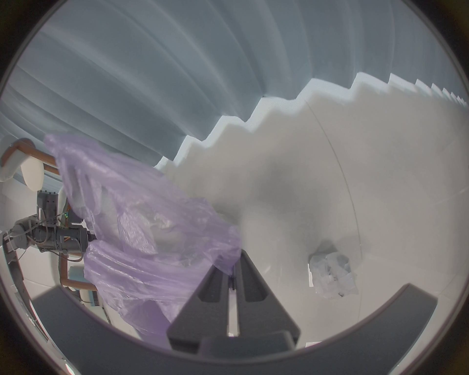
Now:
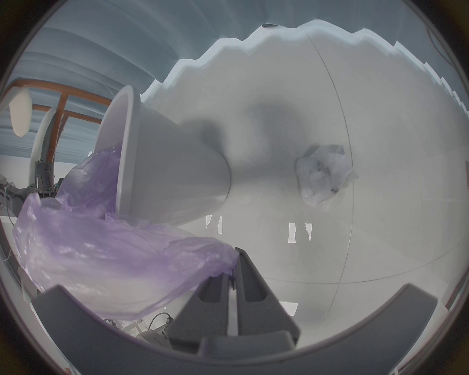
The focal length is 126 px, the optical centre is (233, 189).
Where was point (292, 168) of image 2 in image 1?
[305, 264]
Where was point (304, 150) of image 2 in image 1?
[316, 246]
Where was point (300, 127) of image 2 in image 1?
[311, 224]
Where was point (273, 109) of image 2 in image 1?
[284, 206]
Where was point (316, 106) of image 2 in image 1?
[325, 197]
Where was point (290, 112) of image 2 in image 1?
[300, 207]
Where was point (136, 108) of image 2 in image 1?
moved
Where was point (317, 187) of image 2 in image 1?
[327, 288]
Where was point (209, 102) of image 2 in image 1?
[221, 193]
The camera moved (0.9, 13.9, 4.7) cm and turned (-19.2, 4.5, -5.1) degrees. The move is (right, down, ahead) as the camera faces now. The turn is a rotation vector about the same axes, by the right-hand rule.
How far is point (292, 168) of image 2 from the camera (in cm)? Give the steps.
In image 1: (305, 264)
Lens distortion: too large to triangulate
Depth by eye ≈ 25.0 cm
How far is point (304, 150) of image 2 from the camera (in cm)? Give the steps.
In image 1: (316, 246)
Lens distortion: too large to triangulate
Depth by eye ≈ 23.8 cm
